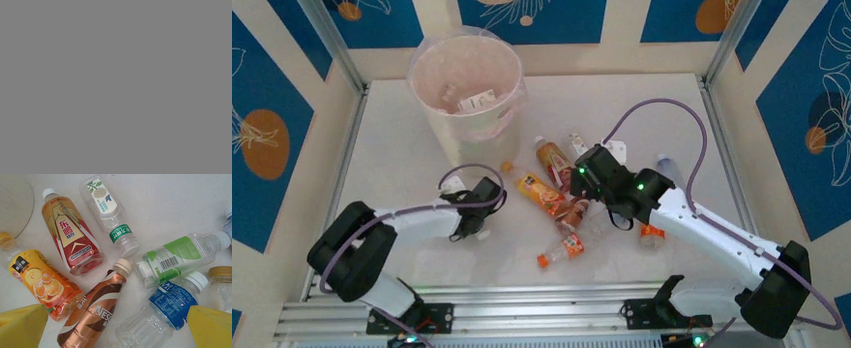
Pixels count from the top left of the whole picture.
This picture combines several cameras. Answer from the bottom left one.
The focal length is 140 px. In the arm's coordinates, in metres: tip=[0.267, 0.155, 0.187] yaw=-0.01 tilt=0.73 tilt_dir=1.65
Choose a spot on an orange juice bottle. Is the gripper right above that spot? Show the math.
Orange juice bottle: at (40, 283)
Spot straight below the gripper: (124, 303)
Offset right in the picture ≈ -0.130 m
Offset up in the picture ≈ 0.032 m
Picture right, in the arm's axes = (cos(yaw), sin(yaw)) = (cos(-0.01), sin(-0.01)) = (1.000, -0.010)
Picture up, in the arm's axes = (-sin(yaw), cos(yaw)) = (0.010, 1.000)
Move = offset right × picture right + offset up × picture up = -0.130 × (1.000, -0.010) + 0.032 × (0.010, 1.000) = (-0.130, 0.033) m
New position = tip + move = (0.267, 0.155) + (-0.130, 0.033) = (0.137, 0.188) m
Distance to move = √((-0.130)² + 0.033²) = 0.134 m
Lined up (within 0.02 m)? 0.134 ≥ 0.02, so no
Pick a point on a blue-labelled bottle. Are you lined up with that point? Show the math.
Blue-labelled bottle: at (174, 301)
Spot straight below the gripper: (124, 303)
Offset right in the picture ≈ 0.069 m
Offset up in the picture ≈ 0.006 m
Picture right, in the arm's axes = (cos(yaw), sin(yaw)) = (cos(-0.01), sin(-0.01)) = (1.000, -0.010)
Picture up, in the arm's axes = (-sin(yaw), cos(yaw)) = (0.010, 1.000)
Move = offset right × picture right + offset up × picture up = 0.069 × (1.000, -0.010) + 0.006 × (0.010, 1.000) = (0.069, 0.005) m
New position = tip + move = (0.267, 0.155) + (0.069, 0.005) = (0.336, 0.160) m
Distance to move = √(0.069² + 0.005²) = 0.069 m
Lined up (within 0.02 m)? 0.069 ≥ 0.02, so no
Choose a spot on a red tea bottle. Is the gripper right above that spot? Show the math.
Red tea bottle: at (70, 243)
Spot straight below the gripper: (124, 303)
Offset right in the picture ≈ -0.083 m
Offset up in the picture ≈ 0.094 m
Picture right, in the arm's axes = (cos(yaw), sin(yaw)) = (cos(-0.01), sin(-0.01)) = (1.000, -0.010)
Picture up, in the arm's axes = (-sin(yaw), cos(yaw)) = (0.010, 1.000)
Move = offset right × picture right + offset up × picture up = -0.083 × (1.000, -0.010) + 0.094 × (0.010, 1.000) = (-0.082, 0.095) m
New position = tip + move = (0.267, 0.155) + (-0.082, 0.095) = (0.185, 0.250) m
Distance to move = √((-0.082)² + 0.095²) = 0.125 m
Lined up (within 0.02 m)? 0.125 ≥ 0.02, so no
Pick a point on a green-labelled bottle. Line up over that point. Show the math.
Green-labelled bottle: at (177, 259)
Spot straight below the gripper: (124, 303)
Offset right in the picture ≈ 0.082 m
Offset up in the picture ≈ 0.066 m
Picture right, in the arm's axes = (cos(yaw), sin(yaw)) = (cos(-0.01), sin(-0.01)) = (1.000, -0.010)
Picture up, in the arm's axes = (-sin(yaw), cos(yaw)) = (0.010, 1.000)
Move = offset right × picture right + offset up × picture up = 0.082 × (1.000, -0.010) + 0.066 × (0.010, 1.000) = (0.083, 0.065) m
New position = tip + move = (0.267, 0.155) + (0.083, 0.065) = (0.350, 0.220) m
Distance to move = √(0.083² + 0.065²) = 0.105 m
Lined up before moving (within 0.02 m)? 0.105 ≥ 0.02, so no
